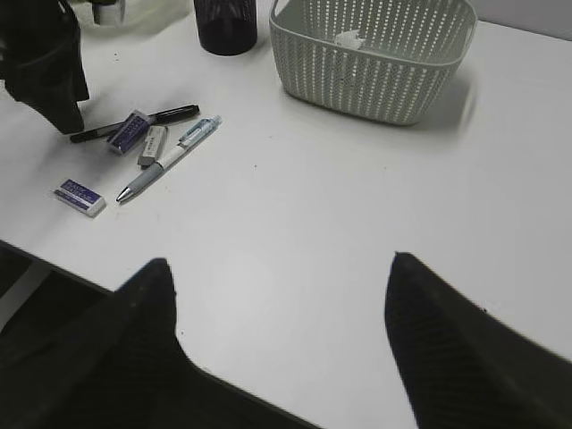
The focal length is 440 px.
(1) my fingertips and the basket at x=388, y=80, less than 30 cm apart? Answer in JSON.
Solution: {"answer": false}
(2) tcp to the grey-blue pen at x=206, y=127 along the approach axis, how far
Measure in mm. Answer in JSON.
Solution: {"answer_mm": 364}
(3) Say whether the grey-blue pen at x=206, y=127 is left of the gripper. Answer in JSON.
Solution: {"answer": true}
